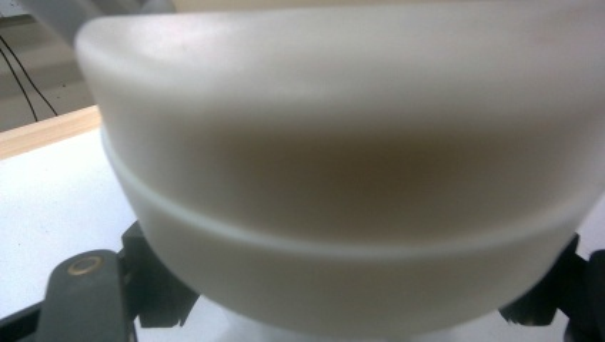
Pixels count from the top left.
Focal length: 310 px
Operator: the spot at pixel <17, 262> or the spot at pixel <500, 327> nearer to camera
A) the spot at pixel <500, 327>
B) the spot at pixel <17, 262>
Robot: A
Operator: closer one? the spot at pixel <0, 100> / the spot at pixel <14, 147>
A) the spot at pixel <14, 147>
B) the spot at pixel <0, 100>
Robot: A
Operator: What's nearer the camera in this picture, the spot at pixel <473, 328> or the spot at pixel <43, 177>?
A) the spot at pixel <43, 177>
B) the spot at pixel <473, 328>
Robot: B
